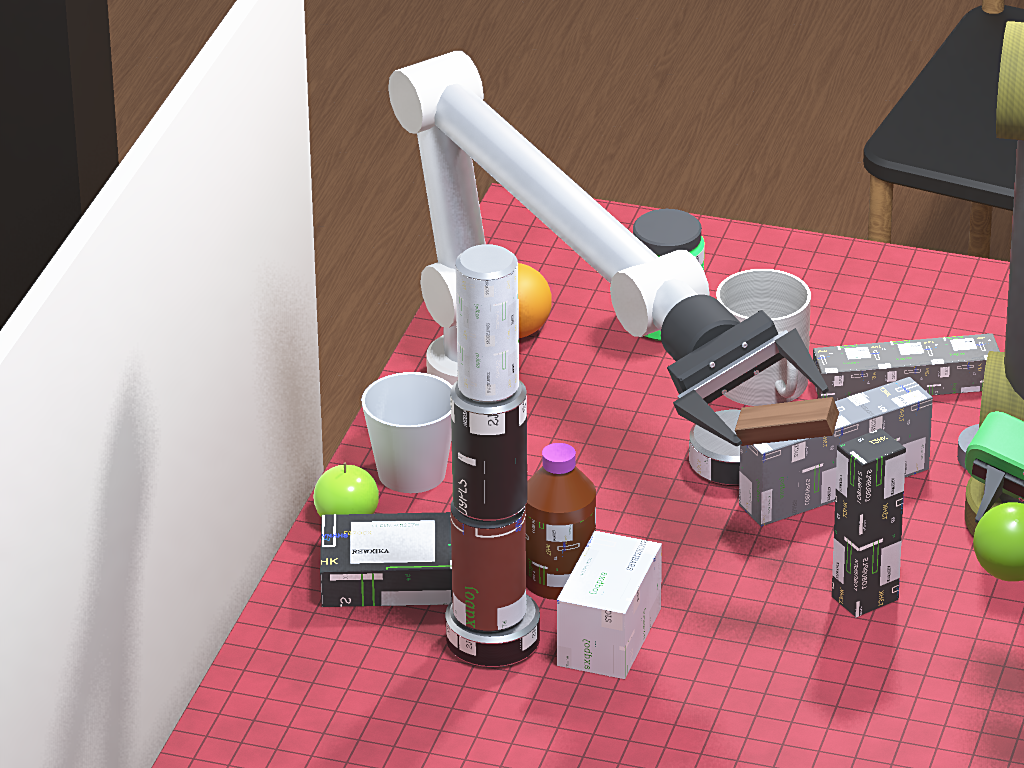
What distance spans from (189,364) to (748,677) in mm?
772

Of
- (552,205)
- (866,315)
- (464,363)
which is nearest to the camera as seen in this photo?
(464,363)

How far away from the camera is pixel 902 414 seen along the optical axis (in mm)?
4224

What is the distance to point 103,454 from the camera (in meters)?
4.295

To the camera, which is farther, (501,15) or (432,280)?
(501,15)

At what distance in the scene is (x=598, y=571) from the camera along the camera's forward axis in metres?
4.027

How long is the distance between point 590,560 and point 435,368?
40.3cm

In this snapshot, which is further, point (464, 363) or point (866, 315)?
point (866, 315)

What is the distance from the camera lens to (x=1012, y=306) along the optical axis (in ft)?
13.297

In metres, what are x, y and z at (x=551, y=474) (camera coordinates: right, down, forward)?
(0.036, 0.082, 4.064)

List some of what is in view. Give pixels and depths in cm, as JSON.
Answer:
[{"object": "box", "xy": [903, 361], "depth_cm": 436.4}, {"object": "can", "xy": [488, 571], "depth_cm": 397.7}]

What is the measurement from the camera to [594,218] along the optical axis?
4136 millimetres

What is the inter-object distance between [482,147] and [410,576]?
0.418 metres

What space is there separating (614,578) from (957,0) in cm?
272.2

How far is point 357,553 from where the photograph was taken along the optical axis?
4.110 meters

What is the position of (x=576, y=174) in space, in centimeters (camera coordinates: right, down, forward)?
(8.9, -28.8, 619.1)

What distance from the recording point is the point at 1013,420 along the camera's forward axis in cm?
382.7

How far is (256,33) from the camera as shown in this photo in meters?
4.539
